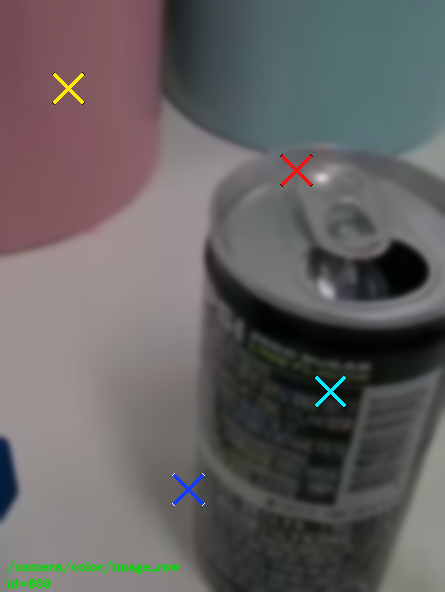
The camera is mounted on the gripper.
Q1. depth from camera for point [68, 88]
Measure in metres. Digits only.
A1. 0.265

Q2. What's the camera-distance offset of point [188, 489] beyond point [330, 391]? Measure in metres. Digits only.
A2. 0.088

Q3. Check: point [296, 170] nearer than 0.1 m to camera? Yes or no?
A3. No

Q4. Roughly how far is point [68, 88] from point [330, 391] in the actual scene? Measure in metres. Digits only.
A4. 0.170

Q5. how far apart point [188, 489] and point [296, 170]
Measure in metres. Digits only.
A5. 0.106

